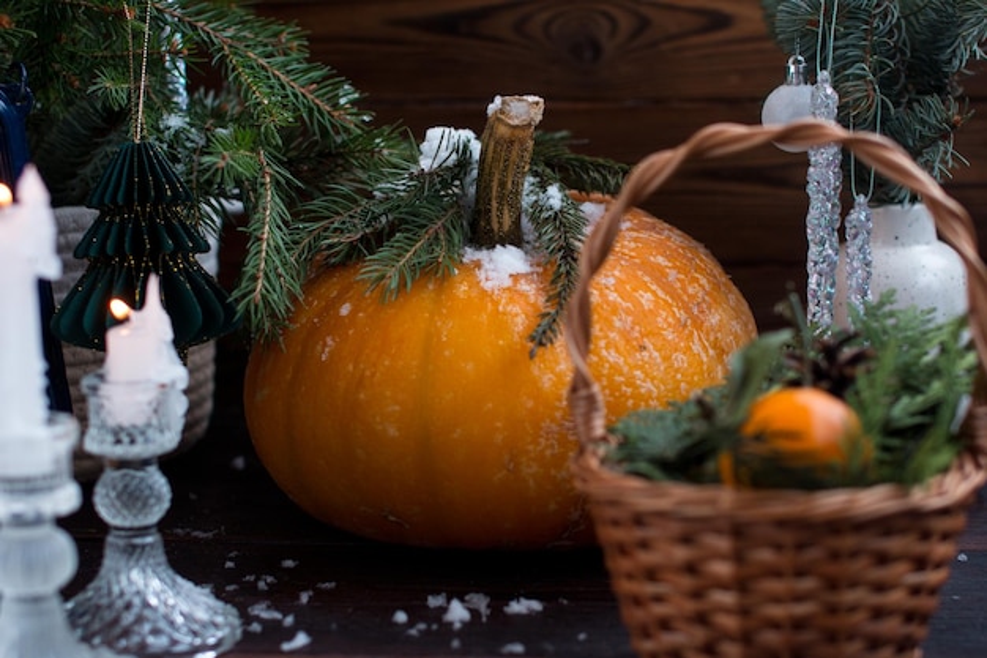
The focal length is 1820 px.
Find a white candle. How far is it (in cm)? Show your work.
Pixel: (139, 357)
Endpoints: (128, 423), (153, 275)
Size in pixels = √((153 - 128)² + (423 - 275)²) = 150 px
Physical size ≈ 7.4 cm
Distance = focal length · physical size / size in pixels = 1820 · 7.4 / 150 = 89.8 cm
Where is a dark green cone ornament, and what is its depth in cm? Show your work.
Pixel: (141, 253)
Endpoints: (133, 142), (180, 351)
Size in pixels = √((180 - 133)² + (351 - 142)²) = 214 px
Physical size ≈ 12.0 cm
Distance = focal length · physical size / size in pixels = 1820 · 12.0 / 214 = 102.1 cm
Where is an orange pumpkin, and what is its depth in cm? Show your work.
Pixel: (476, 390)
Endpoints: (264, 456), (746, 305)
Size in pixels = √((746 - 264)² + (456 - 305)²) = 505 px
Physical size ≈ 28.8 cm
Distance = focal length · physical size / size in pixels = 1820 · 28.8 / 505 = 103.8 cm
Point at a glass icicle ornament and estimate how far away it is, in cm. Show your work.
Pixel: (822, 209)
Endpoints: (822, 325), (825, 70)
Size in pixels = √((825 - 822)² + (325 - 70)²) = 255 px
Physical size ≈ 15.3 cm
Distance = focal length · physical size / size in pixels = 1820 · 15.3 / 255 = 109.2 cm
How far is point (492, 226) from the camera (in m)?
1.069
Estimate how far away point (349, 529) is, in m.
1.090
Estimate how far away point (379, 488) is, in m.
1.042
